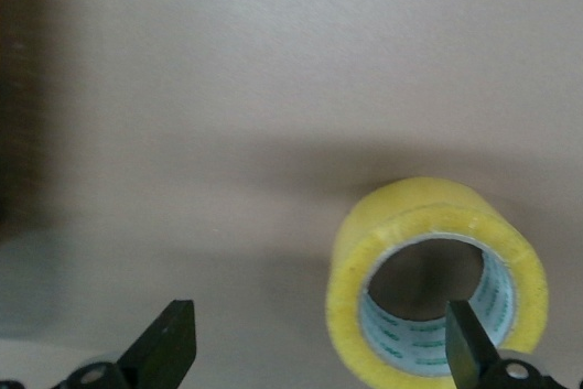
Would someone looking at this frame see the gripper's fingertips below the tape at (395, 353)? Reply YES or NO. NO
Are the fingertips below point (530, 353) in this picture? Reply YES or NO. NO
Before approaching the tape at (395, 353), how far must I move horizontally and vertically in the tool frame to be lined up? right by 0.034 m and down by 0.045 m
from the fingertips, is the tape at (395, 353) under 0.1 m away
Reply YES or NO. YES
